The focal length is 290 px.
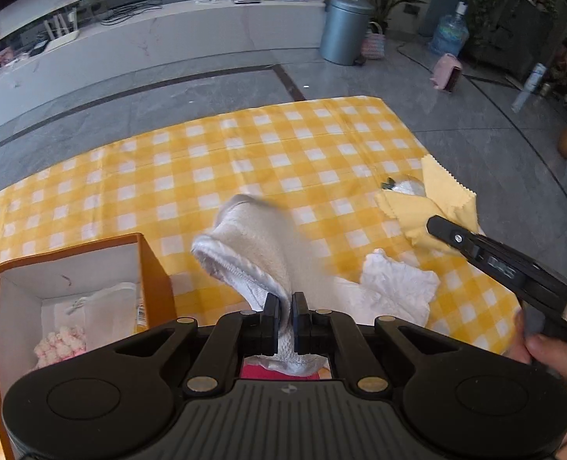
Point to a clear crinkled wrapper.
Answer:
[408, 187]

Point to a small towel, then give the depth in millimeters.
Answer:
(248, 243), 145 millimeters

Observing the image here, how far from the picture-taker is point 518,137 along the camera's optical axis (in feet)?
4.62

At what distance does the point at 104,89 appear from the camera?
1166 millimetres

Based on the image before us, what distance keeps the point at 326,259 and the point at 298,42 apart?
1.56 meters

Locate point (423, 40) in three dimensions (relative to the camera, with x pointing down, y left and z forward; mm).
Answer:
(-1631, -1191, 1894)

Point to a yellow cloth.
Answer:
(439, 200)

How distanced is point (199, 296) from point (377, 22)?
193.2 centimetres

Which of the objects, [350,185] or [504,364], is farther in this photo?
[350,185]

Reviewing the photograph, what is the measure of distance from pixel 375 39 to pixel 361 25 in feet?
0.83

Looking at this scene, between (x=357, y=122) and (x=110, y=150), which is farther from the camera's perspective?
(x=357, y=122)

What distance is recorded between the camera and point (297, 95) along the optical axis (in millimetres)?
1223

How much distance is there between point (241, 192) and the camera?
410mm

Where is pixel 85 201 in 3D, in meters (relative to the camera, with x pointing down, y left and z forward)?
(-0.045, 0.309, 0.378)

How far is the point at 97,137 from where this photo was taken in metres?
1.00

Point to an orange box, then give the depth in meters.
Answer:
(153,282), 0.251 meters

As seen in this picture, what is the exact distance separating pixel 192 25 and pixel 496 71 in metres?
2.88

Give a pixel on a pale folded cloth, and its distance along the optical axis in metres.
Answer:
(112,305), 0.303 metres

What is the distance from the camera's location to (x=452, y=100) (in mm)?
1446

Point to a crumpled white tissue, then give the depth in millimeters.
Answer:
(398, 286), 355 millimeters

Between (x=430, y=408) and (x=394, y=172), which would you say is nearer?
(x=430, y=408)

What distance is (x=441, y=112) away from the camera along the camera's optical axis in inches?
52.79

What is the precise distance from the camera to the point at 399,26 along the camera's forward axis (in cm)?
175.3
